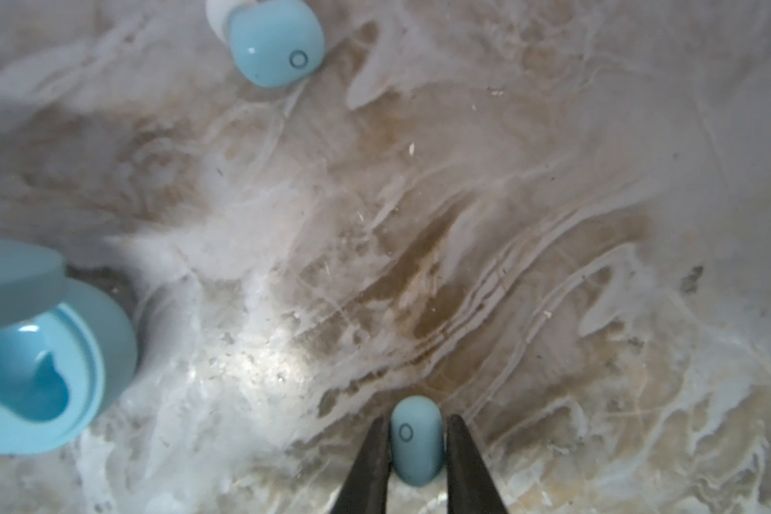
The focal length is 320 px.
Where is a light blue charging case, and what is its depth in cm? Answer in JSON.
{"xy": [50, 337], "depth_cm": 7.2}
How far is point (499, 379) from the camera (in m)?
0.10
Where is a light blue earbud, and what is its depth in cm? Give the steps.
Position in the image: (270, 32)
Endpoints: (231, 50), (304, 3)
Size in pixels = √((304 − 231)² + (50 − 3)²) = 87 px
Actual size ≈ 1.9 cm
Depth = focal length × actual size / size in pixels = 320 × 1.9 / 87 = 7.0 cm
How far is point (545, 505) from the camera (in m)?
0.11
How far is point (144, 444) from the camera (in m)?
0.10
